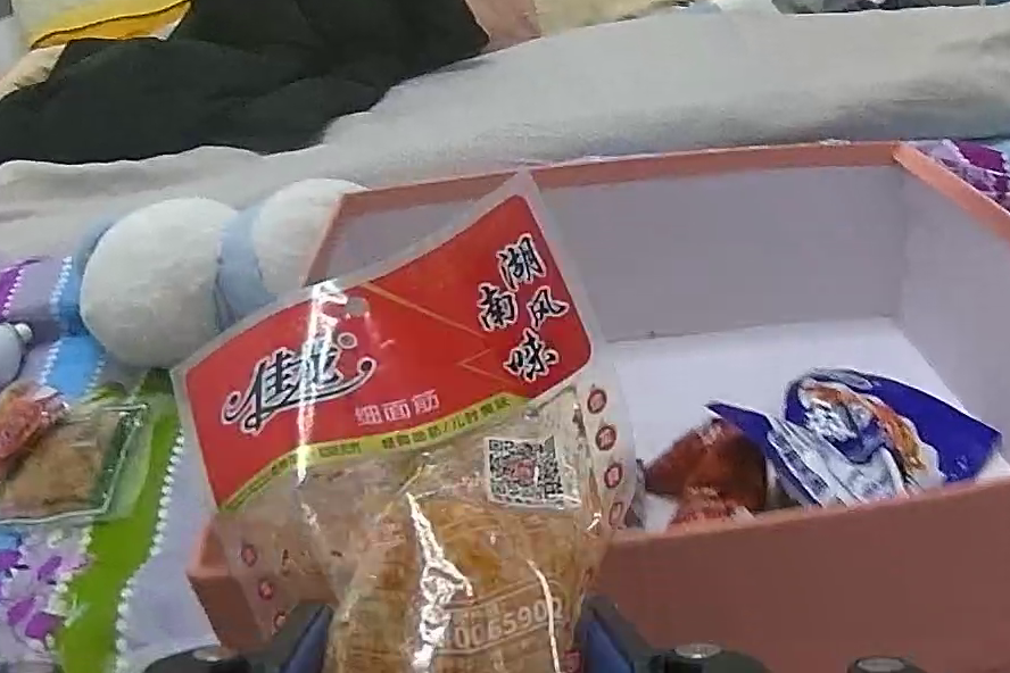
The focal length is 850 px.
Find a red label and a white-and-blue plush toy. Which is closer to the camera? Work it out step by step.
Red label: at (407, 356), depth: about 17.5 cm
White-and-blue plush toy: at (173, 274), depth: about 50.6 cm
Compare the depths: 17.5 < 50.6
Closer: red label
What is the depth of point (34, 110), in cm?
80.6
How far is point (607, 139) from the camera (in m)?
0.666
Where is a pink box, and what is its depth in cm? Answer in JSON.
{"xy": [729, 274], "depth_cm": 47.4}
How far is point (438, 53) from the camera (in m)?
0.942
